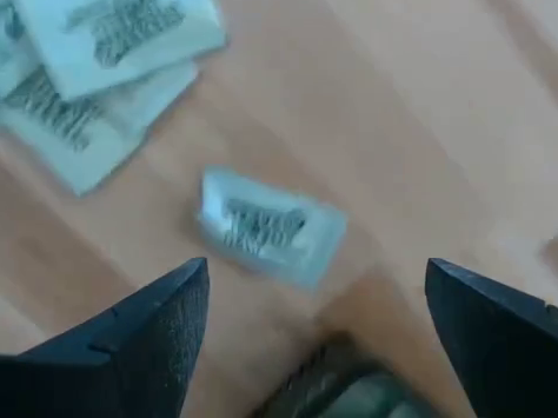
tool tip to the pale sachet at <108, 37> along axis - 2.0 inches
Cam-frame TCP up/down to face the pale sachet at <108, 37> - up
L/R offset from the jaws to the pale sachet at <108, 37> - left: 2.9 inches
